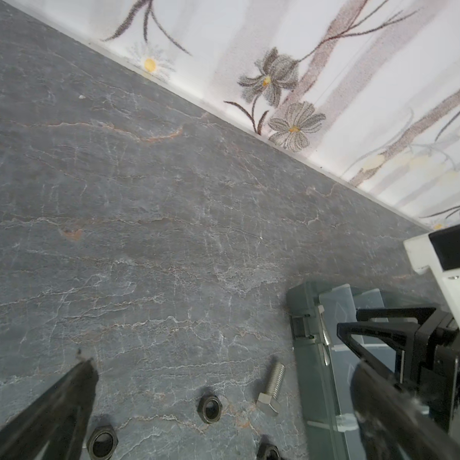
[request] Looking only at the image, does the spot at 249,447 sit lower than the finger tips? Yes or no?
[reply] Yes.
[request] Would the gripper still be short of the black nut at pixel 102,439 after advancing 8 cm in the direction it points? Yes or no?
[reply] No.
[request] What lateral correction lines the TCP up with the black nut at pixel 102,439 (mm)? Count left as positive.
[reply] 95
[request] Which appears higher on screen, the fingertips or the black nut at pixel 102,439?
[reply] The fingertips.
